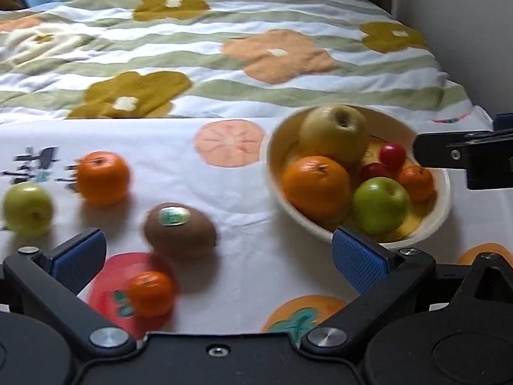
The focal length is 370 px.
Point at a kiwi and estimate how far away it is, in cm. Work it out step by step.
Location: (180, 231)
Opposite edges: (145, 219), (215, 245)
Apparent size = sqrt((215 - 145)^2 + (245 - 219)^2) = 75 px
Physical size: about 6.1 cm
Depth = focal length * physical size / apparent size = 370 * 6.1 / 75 = 30.1 cm
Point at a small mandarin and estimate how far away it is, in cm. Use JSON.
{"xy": [151, 293], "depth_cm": 25.7}
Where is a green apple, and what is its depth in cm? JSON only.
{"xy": [27, 208], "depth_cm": 29.8}
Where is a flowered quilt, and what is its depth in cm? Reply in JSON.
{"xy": [175, 56], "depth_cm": 91.4}
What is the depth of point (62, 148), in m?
0.41
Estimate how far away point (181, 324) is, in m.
0.26
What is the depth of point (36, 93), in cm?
85.2
